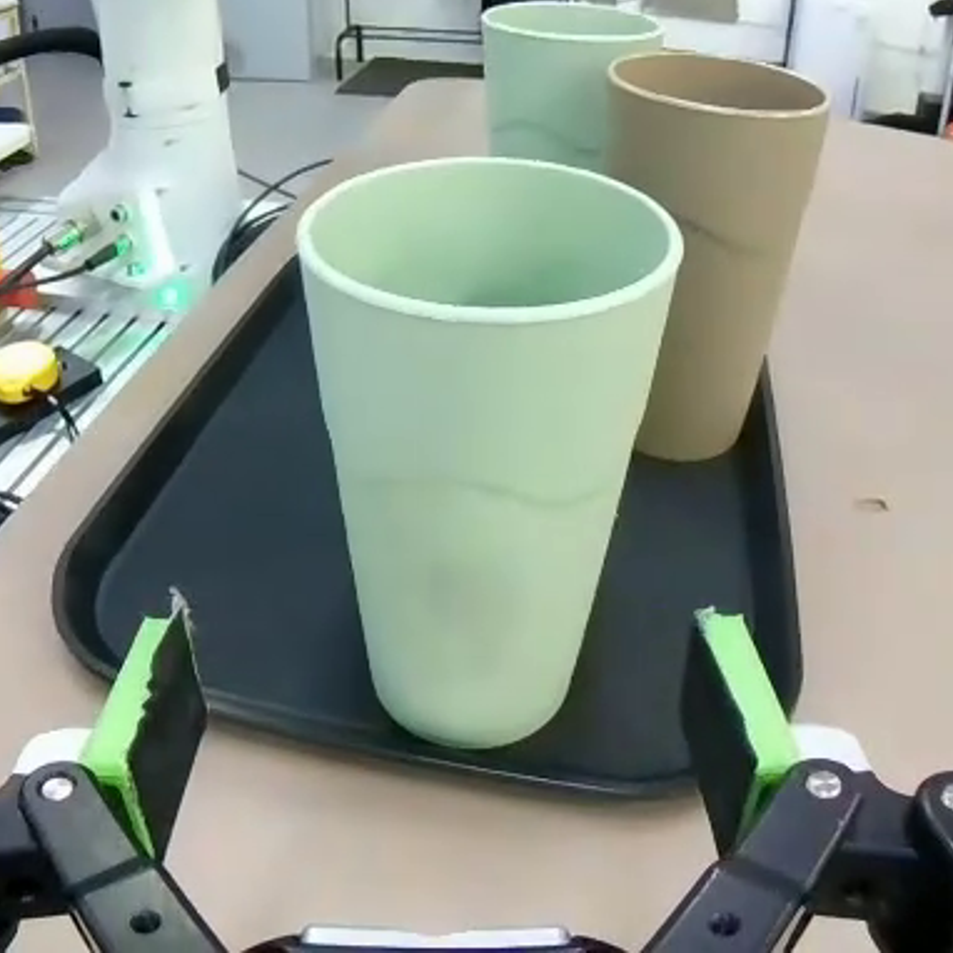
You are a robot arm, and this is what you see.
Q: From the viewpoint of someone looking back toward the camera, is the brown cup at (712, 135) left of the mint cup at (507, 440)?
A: yes
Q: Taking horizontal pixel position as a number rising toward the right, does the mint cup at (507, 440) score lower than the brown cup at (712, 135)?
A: yes
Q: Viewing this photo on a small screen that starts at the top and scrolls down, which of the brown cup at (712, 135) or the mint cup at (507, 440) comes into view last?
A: the mint cup
